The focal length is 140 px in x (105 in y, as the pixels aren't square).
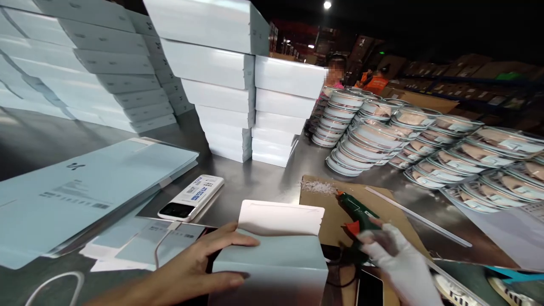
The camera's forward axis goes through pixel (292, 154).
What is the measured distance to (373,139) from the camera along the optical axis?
1.350ft

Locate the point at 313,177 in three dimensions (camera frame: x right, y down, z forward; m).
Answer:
(0.078, 0.114, 0.494)

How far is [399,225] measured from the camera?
0.380 metres

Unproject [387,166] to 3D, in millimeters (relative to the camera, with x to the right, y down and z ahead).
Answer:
(491, 82, 691)

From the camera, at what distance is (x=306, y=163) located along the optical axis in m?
0.731

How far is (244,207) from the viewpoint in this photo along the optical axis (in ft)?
0.723

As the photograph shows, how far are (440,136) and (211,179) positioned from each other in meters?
0.821

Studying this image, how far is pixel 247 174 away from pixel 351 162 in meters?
0.406

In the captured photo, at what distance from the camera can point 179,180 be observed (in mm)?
414

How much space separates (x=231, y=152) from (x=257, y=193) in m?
0.230

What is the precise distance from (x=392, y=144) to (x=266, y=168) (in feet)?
1.428

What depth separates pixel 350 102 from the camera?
21.74 inches

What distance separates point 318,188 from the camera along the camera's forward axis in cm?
44.7

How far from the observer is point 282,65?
24.5cm

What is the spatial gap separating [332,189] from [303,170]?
0.920 ft

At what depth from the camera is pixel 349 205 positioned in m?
0.382

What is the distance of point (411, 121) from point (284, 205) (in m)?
0.541

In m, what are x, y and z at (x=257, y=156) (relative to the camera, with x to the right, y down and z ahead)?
(-0.167, 0.017, 0.661)
